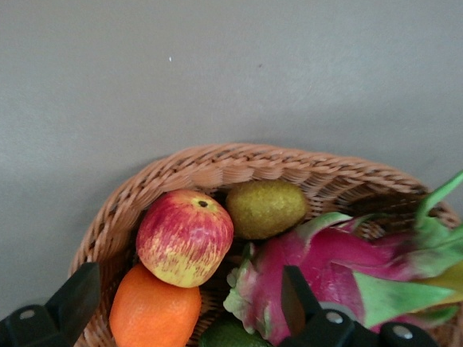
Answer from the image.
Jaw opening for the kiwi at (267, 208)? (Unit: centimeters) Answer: 6 centimeters.
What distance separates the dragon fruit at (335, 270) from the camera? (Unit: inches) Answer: 8 inches.
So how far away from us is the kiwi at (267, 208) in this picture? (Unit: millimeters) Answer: 239 millimeters.
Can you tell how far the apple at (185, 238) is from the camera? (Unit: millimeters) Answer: 212 millimeters.
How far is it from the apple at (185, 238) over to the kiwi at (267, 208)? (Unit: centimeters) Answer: 7 centimeters.
